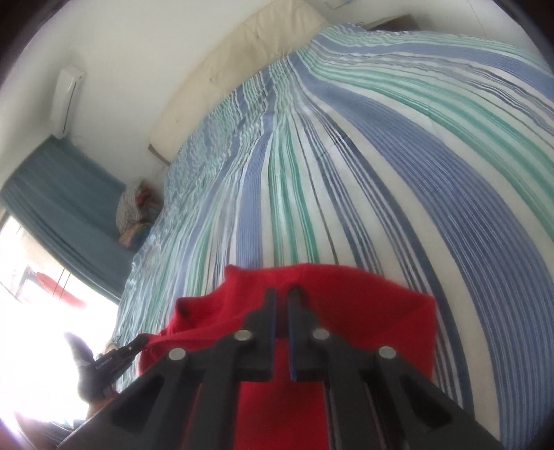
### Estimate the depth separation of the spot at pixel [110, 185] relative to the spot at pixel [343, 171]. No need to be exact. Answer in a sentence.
Depth-wise, the spot at pixel [110, 185] exceeds the spot at pixel [343, 171] by 162 centimeters.

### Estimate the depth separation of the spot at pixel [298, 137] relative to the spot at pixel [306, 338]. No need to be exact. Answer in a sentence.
Depth-wise, the spot at pixel [298, 137] exceeds the spot at pixel [306, 338] by 23 centimeters.

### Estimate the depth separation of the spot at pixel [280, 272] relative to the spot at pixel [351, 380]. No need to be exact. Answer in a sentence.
Depth-wise, the spot at pixel [280, 272] exceeds the spot at pixel [351, 380] by 12 centimeters.

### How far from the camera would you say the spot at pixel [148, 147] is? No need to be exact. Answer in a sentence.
Measured from the camera, the spot at pixel [148, 147] is 156 centimeters away.

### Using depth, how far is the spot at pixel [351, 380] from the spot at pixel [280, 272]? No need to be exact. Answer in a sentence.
Between the spot at pixel [351, 380] and the spot at pixel [280, 272], the distance is 12 centimeters.

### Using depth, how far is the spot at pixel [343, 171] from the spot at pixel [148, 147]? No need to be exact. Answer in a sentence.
The distance separating the spot at pixel [343, 171] and the spot at pixel [148, 147] is roughly 202 centimeters.

